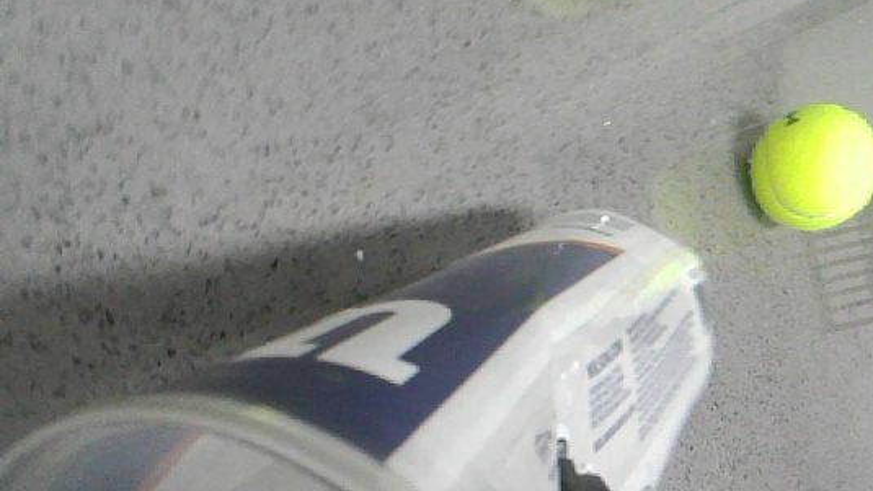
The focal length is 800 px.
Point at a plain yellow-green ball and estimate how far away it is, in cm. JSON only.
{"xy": [818, 162], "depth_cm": 40.5}
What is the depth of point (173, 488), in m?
0.13
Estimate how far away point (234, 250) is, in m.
0.20
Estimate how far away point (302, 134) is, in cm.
22.5
